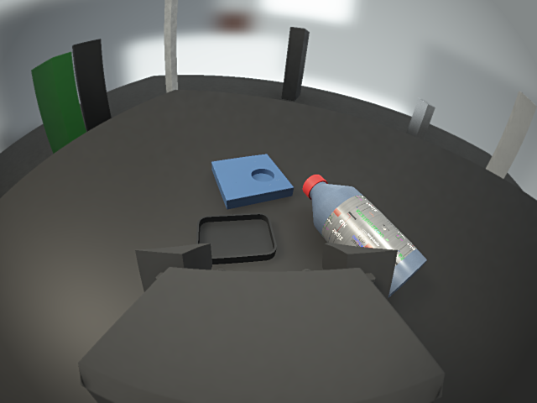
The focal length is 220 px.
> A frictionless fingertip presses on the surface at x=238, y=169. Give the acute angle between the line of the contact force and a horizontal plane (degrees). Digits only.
90
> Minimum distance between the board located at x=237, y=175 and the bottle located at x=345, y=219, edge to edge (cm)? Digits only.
2.2
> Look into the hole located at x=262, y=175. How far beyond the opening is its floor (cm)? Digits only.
0.8
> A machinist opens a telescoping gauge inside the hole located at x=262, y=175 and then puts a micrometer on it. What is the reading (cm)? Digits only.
3.3
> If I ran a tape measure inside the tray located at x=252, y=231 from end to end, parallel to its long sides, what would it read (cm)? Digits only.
7.8
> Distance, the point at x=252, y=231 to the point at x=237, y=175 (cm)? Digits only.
9.2
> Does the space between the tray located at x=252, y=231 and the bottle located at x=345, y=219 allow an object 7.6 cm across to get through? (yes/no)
no
